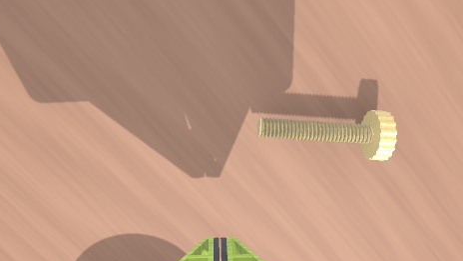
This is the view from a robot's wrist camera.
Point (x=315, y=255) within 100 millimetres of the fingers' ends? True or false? True.
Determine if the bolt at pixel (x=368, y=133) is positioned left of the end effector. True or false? False.
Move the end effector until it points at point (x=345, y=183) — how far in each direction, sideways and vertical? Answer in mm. 54 millimetres right, 13 millimetres up.
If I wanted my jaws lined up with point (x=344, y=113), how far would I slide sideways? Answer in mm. 51 millimetres right.
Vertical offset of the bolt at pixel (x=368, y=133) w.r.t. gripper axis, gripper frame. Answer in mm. 40 millimetres up.
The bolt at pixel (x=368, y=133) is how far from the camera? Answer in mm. About 151 millimetres.
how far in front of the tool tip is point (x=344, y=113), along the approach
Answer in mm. About 26 millimetres.
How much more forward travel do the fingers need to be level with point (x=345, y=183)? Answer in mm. About 26 millimetres.
